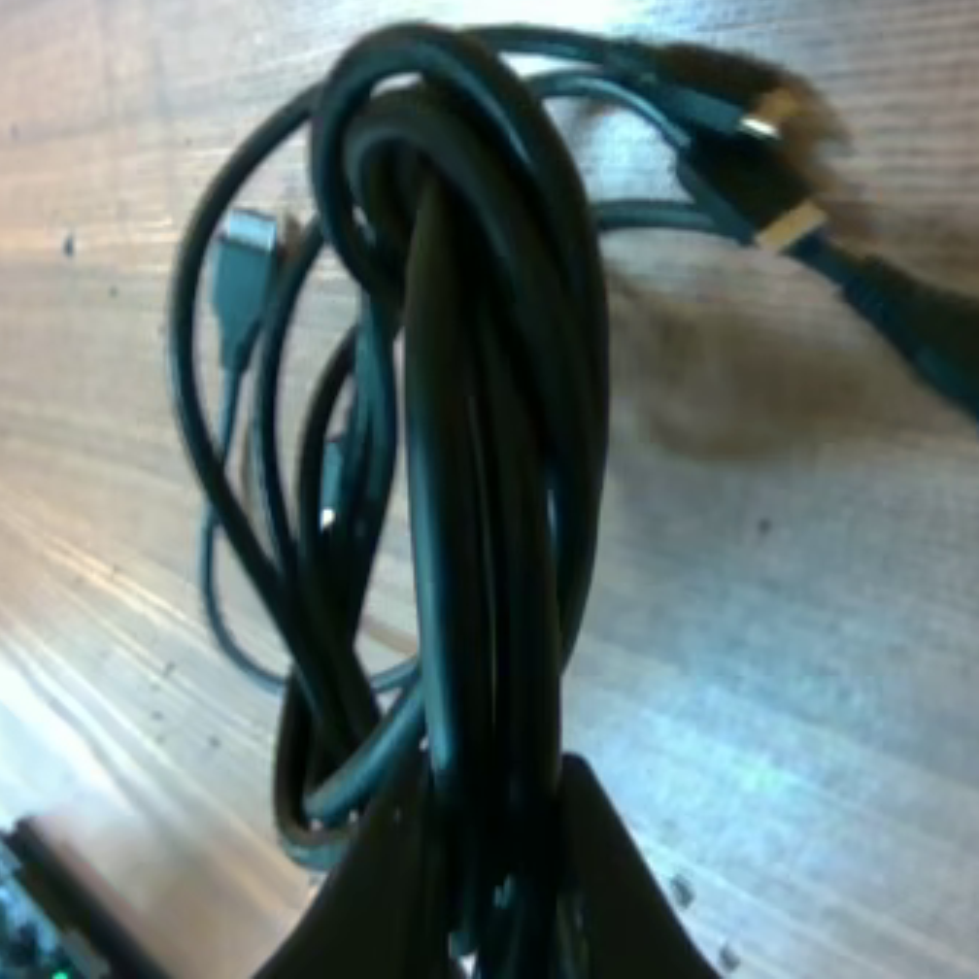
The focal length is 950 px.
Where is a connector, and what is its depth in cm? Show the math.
Position in the image: (747, 187)
Edges: (718, 222), (782, 158)
Apparent size = sqrt((782 - 718)^2 + (222 - 158)^2) = 91 px
True size: about 1.6 cm
Depth = focal length * true size / apparent size = 950 * 1.6 / 91 = 16.7 cm
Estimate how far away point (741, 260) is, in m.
0.183
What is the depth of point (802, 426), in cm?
18.0
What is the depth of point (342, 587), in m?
0.179
